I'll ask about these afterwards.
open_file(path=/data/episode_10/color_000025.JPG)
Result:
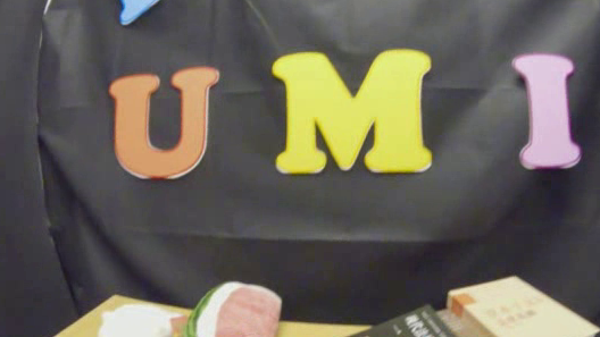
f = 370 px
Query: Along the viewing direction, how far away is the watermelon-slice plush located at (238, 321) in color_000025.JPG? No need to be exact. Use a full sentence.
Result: The watermelon-slice plush located at (238, 321) in color_000025.JPG has a depth from the camera of 22 in.
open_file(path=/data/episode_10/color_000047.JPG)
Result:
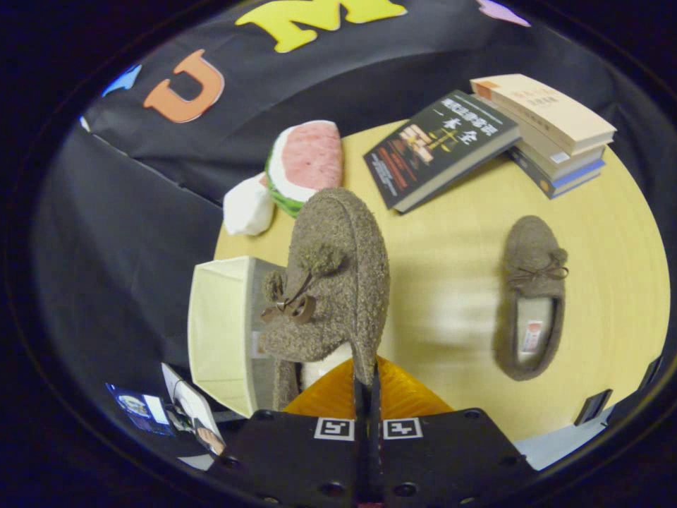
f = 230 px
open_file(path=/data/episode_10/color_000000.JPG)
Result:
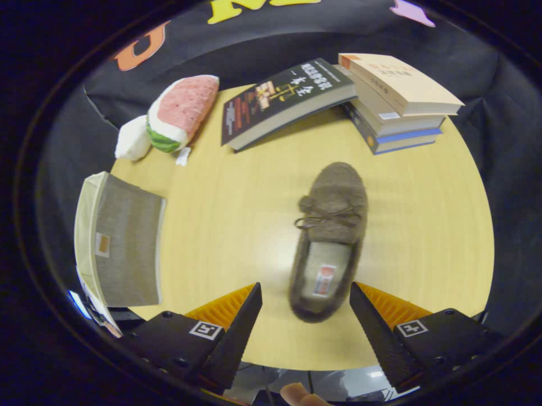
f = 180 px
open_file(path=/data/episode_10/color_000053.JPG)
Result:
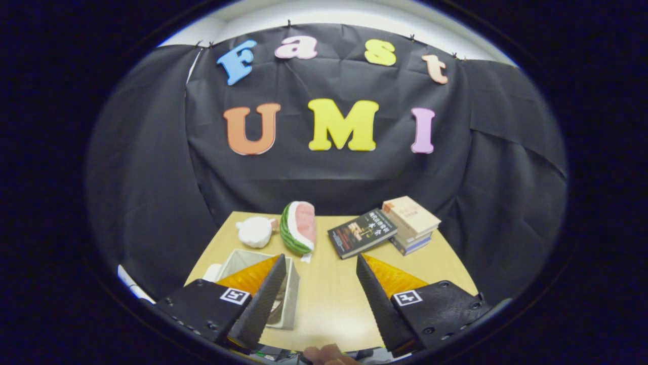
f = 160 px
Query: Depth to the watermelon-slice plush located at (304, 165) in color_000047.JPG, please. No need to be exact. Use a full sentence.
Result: The image puts the watermelon-slice plush located at (304, 165) in color_000047.JPG at a depth of 16 in.
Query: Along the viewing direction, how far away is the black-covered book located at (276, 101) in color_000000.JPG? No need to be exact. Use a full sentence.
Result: Measured from the camera, the black-covered book located at (276, 101) in color_000000.JPG is 11 in away.
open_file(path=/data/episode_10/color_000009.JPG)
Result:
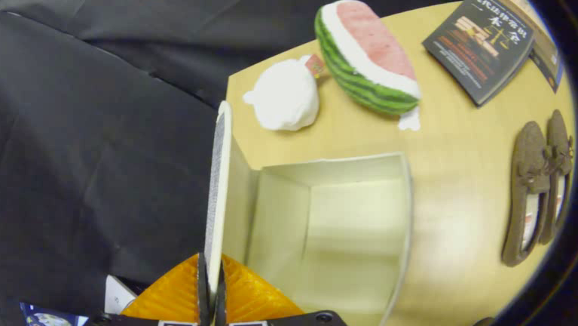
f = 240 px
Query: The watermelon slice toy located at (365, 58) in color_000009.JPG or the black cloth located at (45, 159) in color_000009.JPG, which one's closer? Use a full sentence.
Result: Between the black cloth located at (45, 159) in color_000009.JPG and the watermelon slice toy located at (365, 58) in color_000009.JPG, the lens is nearest to the watermelon slice toy.
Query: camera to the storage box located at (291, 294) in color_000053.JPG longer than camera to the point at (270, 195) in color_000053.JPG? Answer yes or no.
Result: No
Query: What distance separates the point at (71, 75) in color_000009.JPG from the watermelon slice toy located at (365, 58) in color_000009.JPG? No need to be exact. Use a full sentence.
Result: Going straight from the point at (71, 75) in color_000009.JPG to the watermelon slice toy located at (365, 58) in color_000009.JPG covers 35 in.
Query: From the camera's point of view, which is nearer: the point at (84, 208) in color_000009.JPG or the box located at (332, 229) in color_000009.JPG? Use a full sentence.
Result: Comparing the point at (84, 208) in color_000009.JPG with the box located at (332, 229) in color_000009.JPG, the nearer to the camera is the box located at (332, 229) in color_000009.JPG.
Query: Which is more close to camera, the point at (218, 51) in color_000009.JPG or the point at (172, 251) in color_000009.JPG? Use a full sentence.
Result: Looking at the point at (218, 51) in color_000009.JPG and the point at (172, 251) in color_000009.JPG, the camera sits closer to the point at (218, 51) in color_000009.JPG.
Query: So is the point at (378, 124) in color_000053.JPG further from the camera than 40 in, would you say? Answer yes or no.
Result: No
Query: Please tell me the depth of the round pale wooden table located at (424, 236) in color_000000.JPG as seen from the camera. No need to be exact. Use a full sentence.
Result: The image puts the round pale wooden table located at (424, 236) in color_000000.JPG at a depth of 8 in.
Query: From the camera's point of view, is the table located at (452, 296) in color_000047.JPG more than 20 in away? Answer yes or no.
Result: No
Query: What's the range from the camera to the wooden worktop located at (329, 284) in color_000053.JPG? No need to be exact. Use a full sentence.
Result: Measured from the camera, the wooden worktop located at (329, 284) in color_000053.JPG is 18 in away.
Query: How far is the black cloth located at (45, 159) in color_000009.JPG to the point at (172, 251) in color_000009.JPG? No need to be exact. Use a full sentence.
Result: The 3D distance between the black cloth located at (45, 159) in color_000009.JPG and the point at (172, 251) in color_000009.JPG comes to 29 in.
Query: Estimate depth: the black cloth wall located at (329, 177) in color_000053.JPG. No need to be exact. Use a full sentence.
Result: Seen from the camera, the black cloth wall located at (329, 177) in color_000053.JPG lies at a depth of 35 in.
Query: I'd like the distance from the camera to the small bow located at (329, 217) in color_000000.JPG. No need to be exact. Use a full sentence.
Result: The small bow located at (329, 217) in color_000000.JPG appears at a camera distance of 8 in.
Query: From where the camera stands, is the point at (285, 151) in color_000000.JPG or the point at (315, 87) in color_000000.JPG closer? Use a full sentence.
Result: In the depth comparison of the point at (285, 151) in color_000000.JPG and the point at (315, 87) in color_000000.JPG, the closer one is the point at (315, 87) in color_000000.JPG.
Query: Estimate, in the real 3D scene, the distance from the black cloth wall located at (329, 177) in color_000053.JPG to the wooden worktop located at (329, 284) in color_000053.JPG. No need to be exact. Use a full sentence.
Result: A string stretched from the black cloth wall located at (329, 177) in color_000053.JPG to the wooden worktop located at (329, 284) in color_000053.JPG would measure 24 in.
